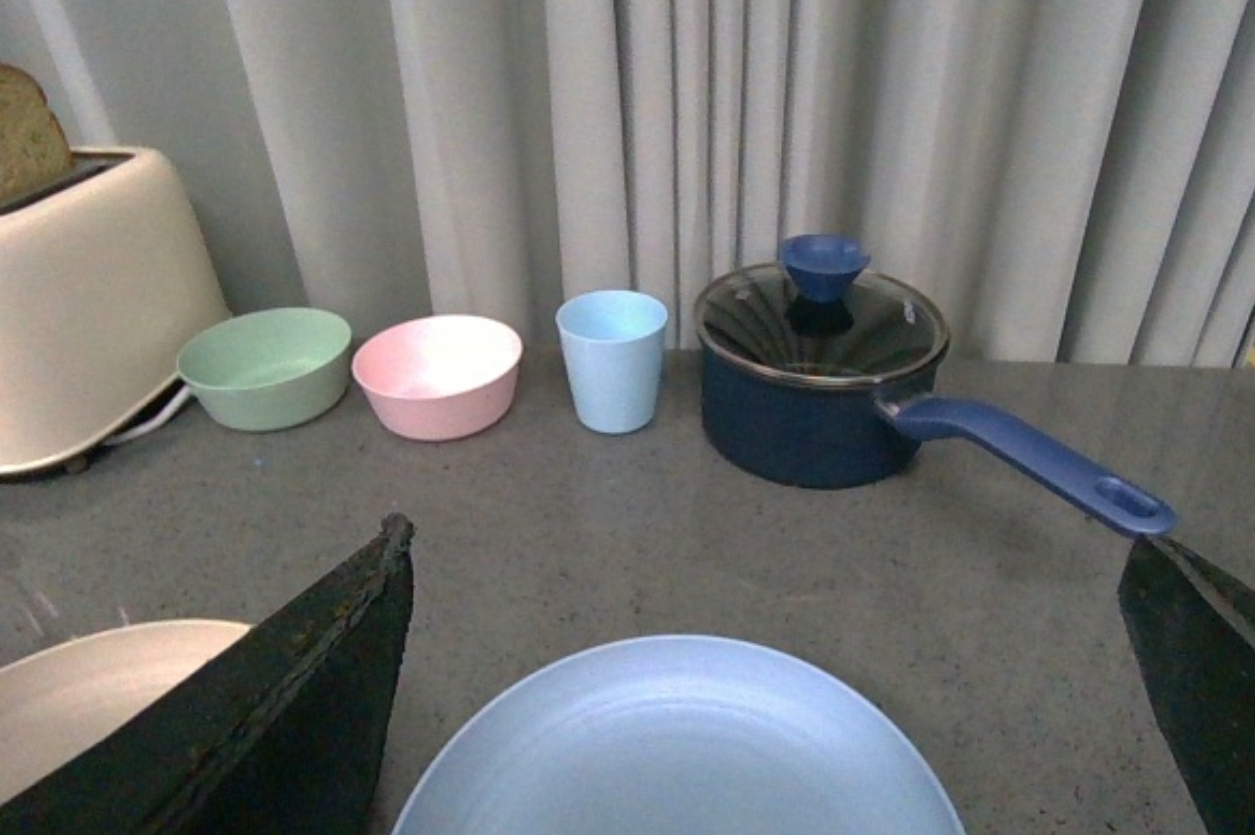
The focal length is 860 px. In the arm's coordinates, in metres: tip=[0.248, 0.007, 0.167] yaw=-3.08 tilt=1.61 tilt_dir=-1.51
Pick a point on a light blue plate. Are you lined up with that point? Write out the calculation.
Light blue plate: pixel (679, 765)
Where the gripper would land if lowered vertically: below the picture
Error right in the picture ~ -0.021 m
Error up in the picture ~ 0.173 m
Picture right, in the arm's axes = (cos(yaw), sin(yaw)) = (cos(-3.08), sin(-3.08)) = (-0.998, -0.062)
Picture up, in the arm's axes = (-sin(yaw), cos(yaw)) = (0.062, -0.998)
Move = error right * picture right + error up * picture up = -0.021 * (-0.998, -0.062) + 0.173 * (0.062, -0.998) = (0.032, -0.171) m
Target = tip + move = (0.248, 0.007) + (0.032, -0.171) = (0.280, -0.164) m
Length of the move = sqrt(0.032**2 + (-0.171)**2) = 0.174 m
Lined up (within 0.02 m)? 0.174 >= 0.02, so no
